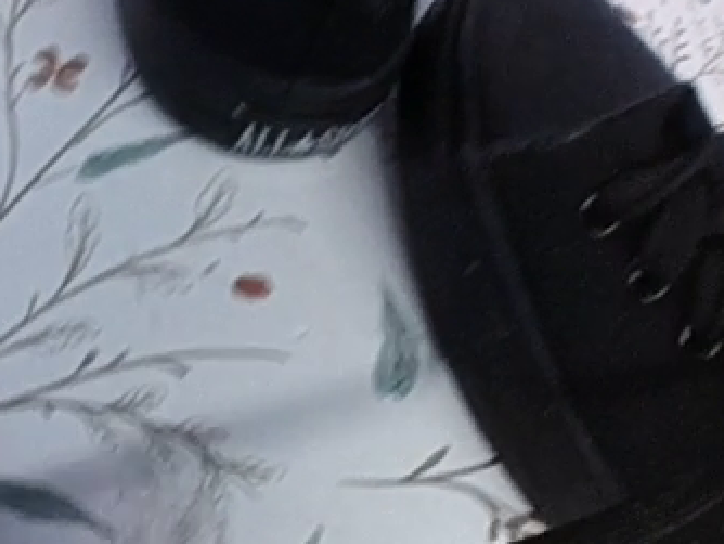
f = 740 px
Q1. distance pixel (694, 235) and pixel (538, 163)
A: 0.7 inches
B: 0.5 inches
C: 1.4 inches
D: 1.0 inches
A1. C

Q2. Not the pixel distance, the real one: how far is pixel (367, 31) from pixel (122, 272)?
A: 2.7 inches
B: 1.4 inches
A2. A

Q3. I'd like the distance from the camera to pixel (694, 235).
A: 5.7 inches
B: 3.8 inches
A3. A

